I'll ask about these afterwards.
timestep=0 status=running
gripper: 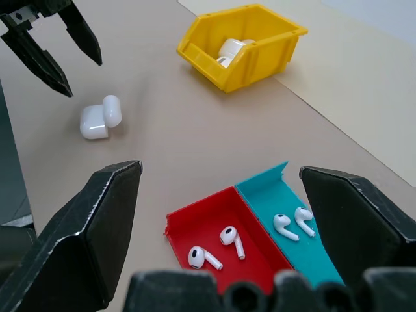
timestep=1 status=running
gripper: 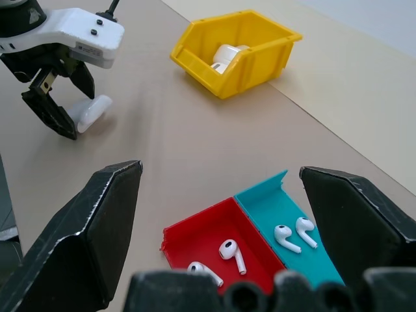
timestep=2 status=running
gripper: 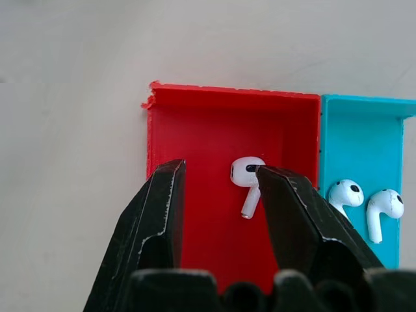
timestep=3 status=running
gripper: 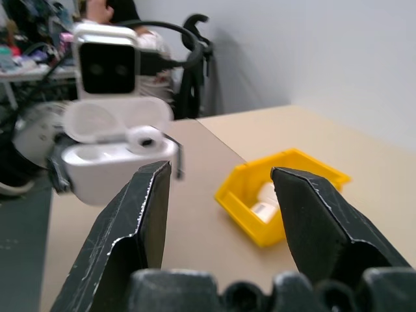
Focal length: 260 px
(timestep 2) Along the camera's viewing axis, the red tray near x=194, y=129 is 13 cm out.
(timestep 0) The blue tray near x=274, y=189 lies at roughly 29 cm from the camera.
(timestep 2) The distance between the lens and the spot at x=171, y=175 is 8 cm.
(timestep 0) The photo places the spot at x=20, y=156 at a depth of 30 cm.
